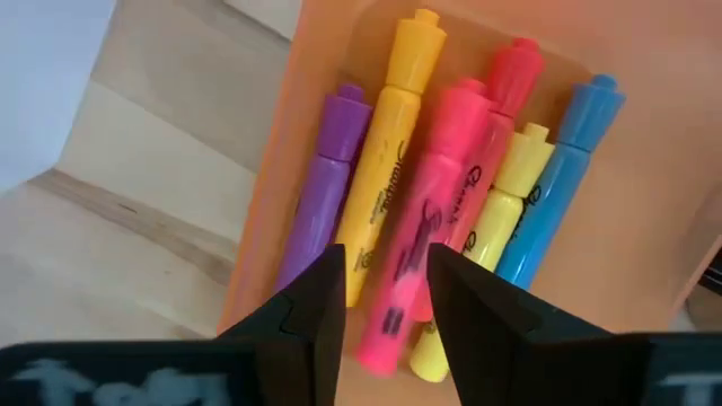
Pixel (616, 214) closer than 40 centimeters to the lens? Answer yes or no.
yes
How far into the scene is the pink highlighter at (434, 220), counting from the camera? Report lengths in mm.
The depth is 144 millimeters.
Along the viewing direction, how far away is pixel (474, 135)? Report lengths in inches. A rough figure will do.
Somewhere near 5 inches.
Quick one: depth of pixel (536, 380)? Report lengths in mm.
It's 55 millimeters away.
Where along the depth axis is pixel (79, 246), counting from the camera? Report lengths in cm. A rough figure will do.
17 centimeters from the camera.
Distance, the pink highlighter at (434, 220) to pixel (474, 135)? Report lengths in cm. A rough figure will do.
roughly 4 centimeters
